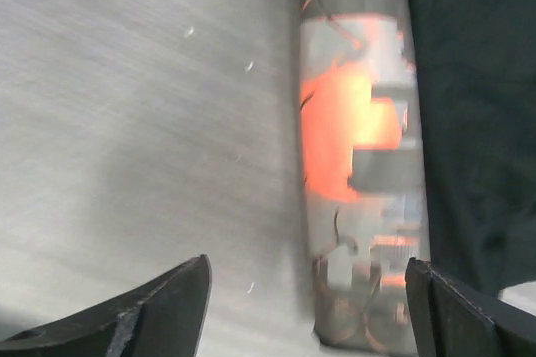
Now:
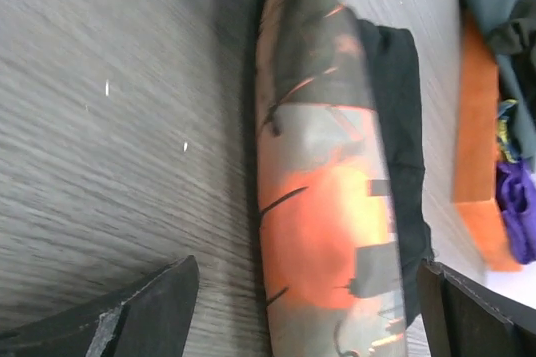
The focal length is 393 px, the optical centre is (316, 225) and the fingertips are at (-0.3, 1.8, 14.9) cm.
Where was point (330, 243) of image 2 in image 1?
[330, 142]
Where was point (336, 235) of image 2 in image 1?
[335, 135]
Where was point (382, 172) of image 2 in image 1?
[398, 76]
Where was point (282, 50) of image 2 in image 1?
out of view
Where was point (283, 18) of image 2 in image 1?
out of view
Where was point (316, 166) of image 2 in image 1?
[319, 74]
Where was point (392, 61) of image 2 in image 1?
out of view
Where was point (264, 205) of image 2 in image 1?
[300, 109]
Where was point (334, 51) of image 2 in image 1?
out of view
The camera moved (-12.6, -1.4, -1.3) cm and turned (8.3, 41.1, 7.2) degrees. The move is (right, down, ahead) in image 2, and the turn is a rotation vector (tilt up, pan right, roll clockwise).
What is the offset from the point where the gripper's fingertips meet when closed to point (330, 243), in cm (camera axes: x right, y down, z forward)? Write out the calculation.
In image 1: (330, 142)
Lens distortion: small
Without the rotation = (330, 142) rotated by (-8.3, -41.1, -7.2) degrees = (-10, 208)
Parallax in x = -10 − 330 = -340 px
Pixels from centre = -10 − 316 = -326 px
Depth = (focal length × move right − pixels from centre × move ahead) ÷ parallax = (393 × (-12.6) − (-326) × (-1.3)) ÷ (-340) = (-4951.8 − 423.8) ÷ (-340) = -5375.6 ÷ (-340) = 15.8 cm
Right of the camera = (x − centre x) × depth ÷ focal length = (330 − 316) × 15.8 ÷ 393 = 0.6 cm
Down from the camera = (y − centre y) × depth ÷ focal length = (243 − 225) × 15.8 ÷ 393 = 0.7 cm
From the fingertips = (right, down, depth) − fingertips = (0.6, 0.7, 15.8) − (-0.3, 1.8, 14.9) = (0.9, -1.1, 0.9) cm
Would the fingertips close on that exact spot? maybe
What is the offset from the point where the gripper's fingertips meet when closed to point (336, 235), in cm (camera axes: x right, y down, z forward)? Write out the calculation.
In image 1: (335, 135)
Lens distortion: small
Without the rotation = (335, 135) rotated by (-8.3, -41.1, -7.2) degrees = (-3, 199)
Parallax in x = -3 − 336 = -339 px
Pixels from centre = -3 − 316 = -319 px
Depth = (focal length × move right − pixels from centre × move ahead) ÷ parallax = (393 × (-12.6) − (-319) × (-1.3)) ÷ (-339) = (-4951.8 − 414.7) ÷ (-339) = -5366.5 ÷ (-339) = 15.8 cm
Right of the camera = (x − centre x) × depth ÷ focal length = (336 − 316) × 15.8 ÷ 393 = 0.8 cm
Down from the camera = (y − centre y) × depth ÷ focal length = (235 − 225) × 15.8 ÷ 393 = 0.4 cm
From the fingertips = (right, down, depth) − fingertips = (0.8, 0.4, 15.8) − (-0.3, 1.8, 14.9) = (1.1, -1.4, 0.9) cm
Would the fingertips close on that exact spot? no
